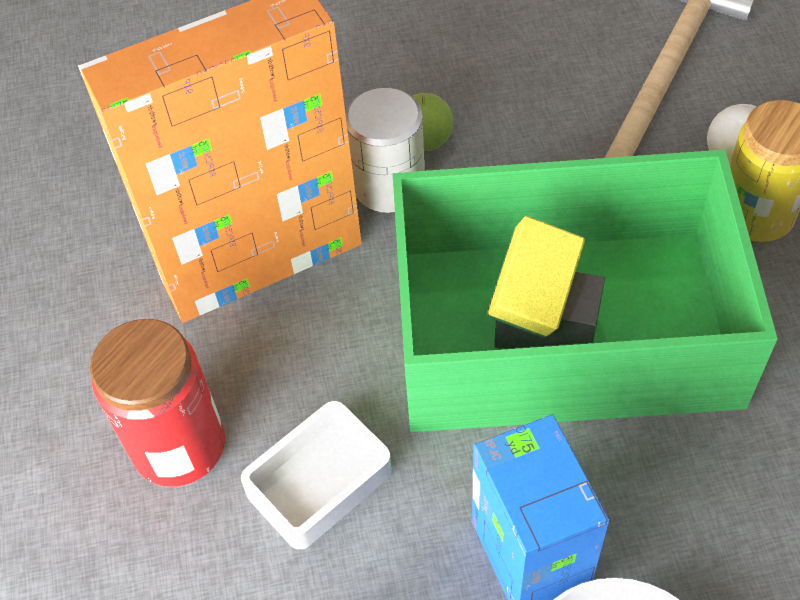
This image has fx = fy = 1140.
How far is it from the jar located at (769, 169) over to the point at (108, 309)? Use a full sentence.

Measured point to point, the jar located at (769, 169) and the point at (108, 309) are 63.2 centimeters apart.

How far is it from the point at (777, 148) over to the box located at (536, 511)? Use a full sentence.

Measured point to point, the point at (777, 148) and the box located at (536, 511) are 42.2 centimeters apart.

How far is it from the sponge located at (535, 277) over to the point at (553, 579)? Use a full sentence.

Measured point to point, the sponge located at (535, 277) and the point at (553, 579) are 25.4 centimeters apart.

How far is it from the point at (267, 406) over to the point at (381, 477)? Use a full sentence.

Measured point to point, the point at (267, 406) and the point at (381, 477) are 13.2 centimeters apart.

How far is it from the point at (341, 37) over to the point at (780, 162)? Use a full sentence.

Measured point to point, the point at (341, 37) and the point at (780, 162) are 52.4 centimeters apart.

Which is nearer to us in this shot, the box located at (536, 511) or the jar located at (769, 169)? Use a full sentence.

Of the box located at (536, 511) and the jar located at (769, 169), the shallower in depth is the box.

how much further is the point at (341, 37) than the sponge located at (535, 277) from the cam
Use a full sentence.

How much farther the point at (341, 37) is than the sponge located at (535, 277) from the camera: 32.4 centimeters.

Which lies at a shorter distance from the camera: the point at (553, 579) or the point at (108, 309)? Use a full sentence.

Depth-wise, of the point at (553, 579) and the point at (108, 309), the nearer is the point at (553, 579).

